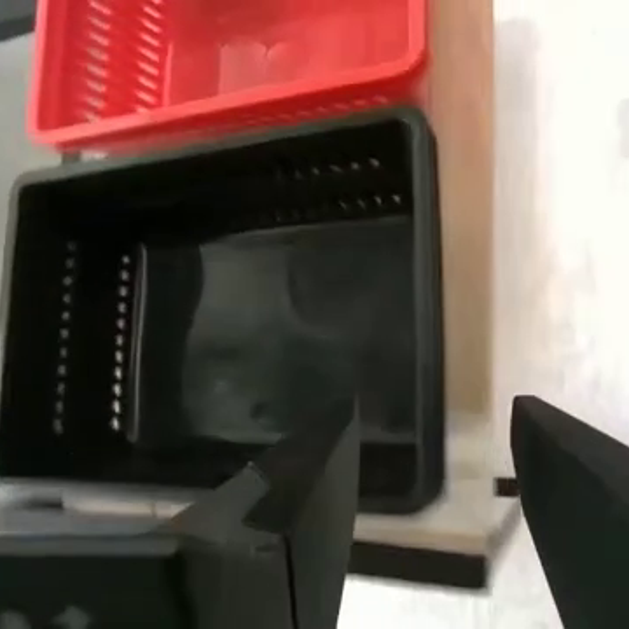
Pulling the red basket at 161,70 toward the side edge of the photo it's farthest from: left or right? Right.
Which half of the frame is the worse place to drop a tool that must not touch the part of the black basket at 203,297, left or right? Left.
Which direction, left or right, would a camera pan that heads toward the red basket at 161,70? Left.
